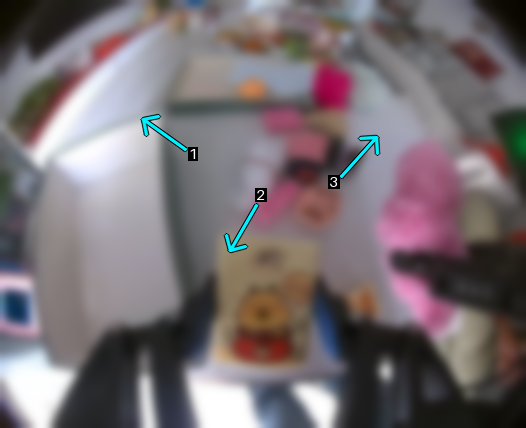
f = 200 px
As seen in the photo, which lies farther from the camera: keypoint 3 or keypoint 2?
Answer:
keypoint 3
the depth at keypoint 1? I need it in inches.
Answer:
7.2 in
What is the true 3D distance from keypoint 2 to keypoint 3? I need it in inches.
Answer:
17.2 in
